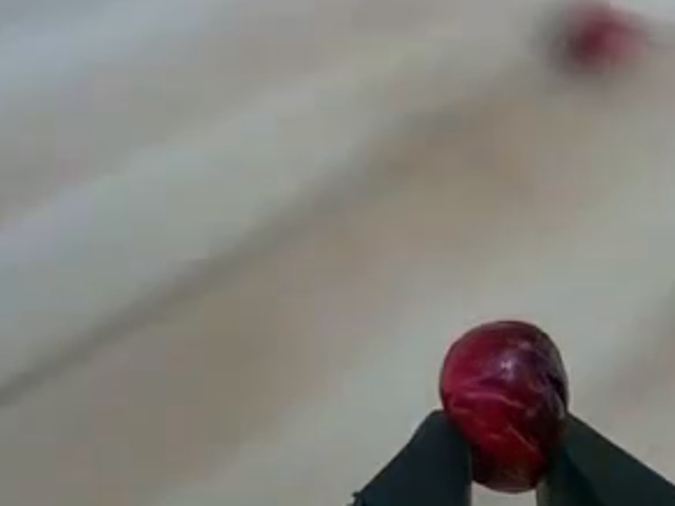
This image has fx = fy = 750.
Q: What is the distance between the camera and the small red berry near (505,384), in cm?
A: 9.9 centimetres
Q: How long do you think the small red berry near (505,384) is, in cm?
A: 2.3 centimetres
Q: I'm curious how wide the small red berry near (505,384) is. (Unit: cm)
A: 1.6 centimetres
